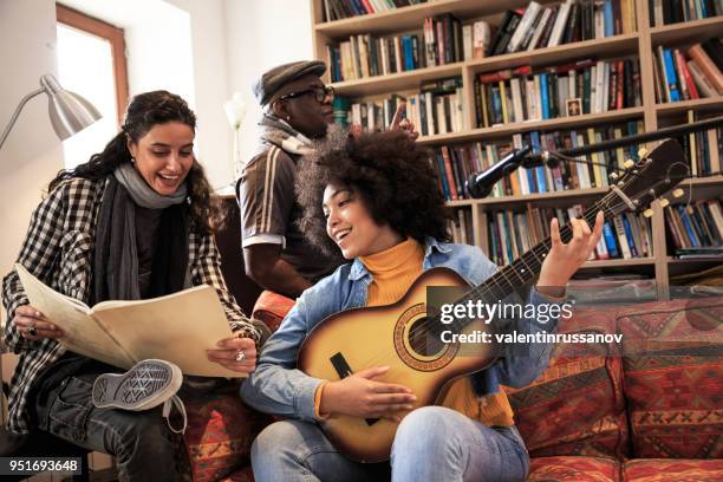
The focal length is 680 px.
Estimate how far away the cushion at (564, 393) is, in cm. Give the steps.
Opposite edges: (576, 307), (576, 455)
Real span ≈ 35.0 cm
Span in the image = 455 − 307 = 148 px
Depth = focal length × real span ÷ span in the image = 680 × 35.0 ÷ 148 = 160.8 cm
